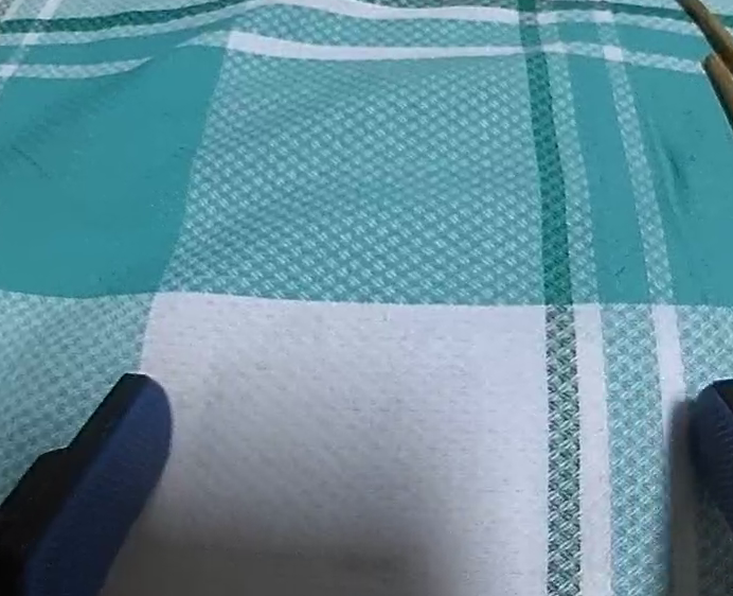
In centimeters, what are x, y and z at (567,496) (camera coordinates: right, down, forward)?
(3.4, 3.5, 10.6)

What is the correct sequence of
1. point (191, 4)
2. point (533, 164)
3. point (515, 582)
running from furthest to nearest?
point (191, 4), point (533, 164), point (515, 582)

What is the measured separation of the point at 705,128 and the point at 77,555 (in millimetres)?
159

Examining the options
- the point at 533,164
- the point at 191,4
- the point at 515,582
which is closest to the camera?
the point at 515,582

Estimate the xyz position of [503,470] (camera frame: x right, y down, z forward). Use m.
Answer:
(0.023, 0.030, 0.109)

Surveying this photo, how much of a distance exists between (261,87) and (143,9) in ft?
0.193

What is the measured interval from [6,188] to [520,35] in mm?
139

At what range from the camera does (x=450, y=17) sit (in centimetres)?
16.4

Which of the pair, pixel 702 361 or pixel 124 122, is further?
pixel 124 122

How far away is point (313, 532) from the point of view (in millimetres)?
107

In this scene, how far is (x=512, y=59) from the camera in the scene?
15.5cm

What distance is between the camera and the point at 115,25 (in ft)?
0.569

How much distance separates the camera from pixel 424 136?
0.145 metres

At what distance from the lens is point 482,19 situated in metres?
0.163

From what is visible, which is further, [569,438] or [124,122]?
[124,122]

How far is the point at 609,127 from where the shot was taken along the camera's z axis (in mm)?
143

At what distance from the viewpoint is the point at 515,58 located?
15.4 centimetres

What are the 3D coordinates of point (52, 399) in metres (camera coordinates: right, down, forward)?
(-0.063, 0.022, 0.120)

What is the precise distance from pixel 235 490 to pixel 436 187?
7.4cm

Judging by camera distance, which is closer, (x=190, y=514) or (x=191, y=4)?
(x=190, y=514)

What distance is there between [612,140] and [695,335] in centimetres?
5.1

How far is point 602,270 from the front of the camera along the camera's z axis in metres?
0.126

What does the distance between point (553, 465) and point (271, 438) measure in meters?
0.050
